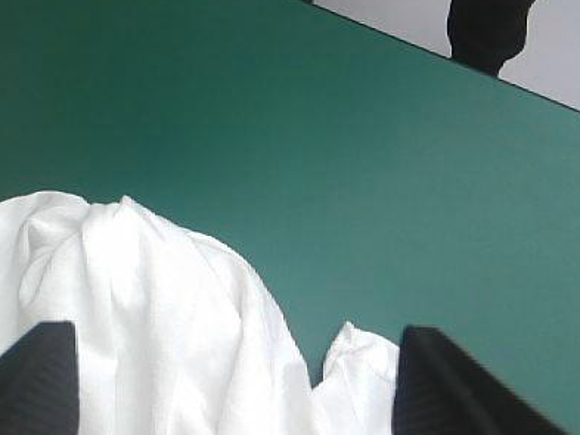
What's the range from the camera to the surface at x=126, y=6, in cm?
48.6 centimeters
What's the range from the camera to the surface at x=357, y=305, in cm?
40.5 centimeters
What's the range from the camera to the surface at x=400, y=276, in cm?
41.8 centimeters
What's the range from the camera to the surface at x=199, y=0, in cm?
49.9 centimeters
